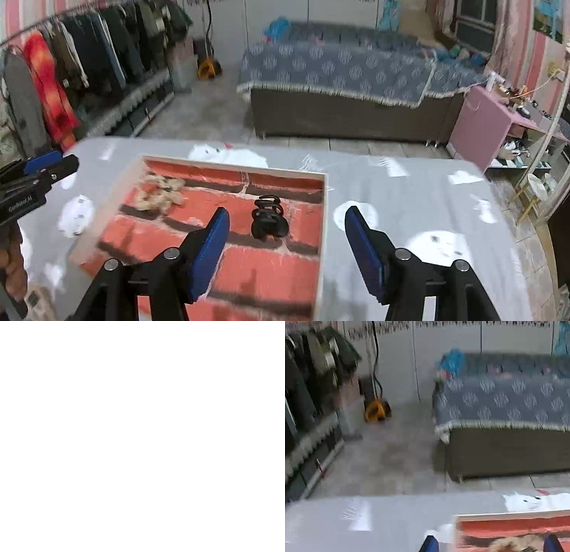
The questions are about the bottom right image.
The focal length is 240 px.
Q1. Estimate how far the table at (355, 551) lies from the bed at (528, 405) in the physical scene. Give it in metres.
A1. 1.30

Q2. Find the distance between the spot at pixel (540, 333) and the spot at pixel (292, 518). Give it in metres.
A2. 3.52

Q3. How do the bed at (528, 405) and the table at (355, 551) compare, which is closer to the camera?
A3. table

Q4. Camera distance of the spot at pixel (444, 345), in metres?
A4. 3.19

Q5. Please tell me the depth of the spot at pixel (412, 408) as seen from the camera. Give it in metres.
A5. 3.41

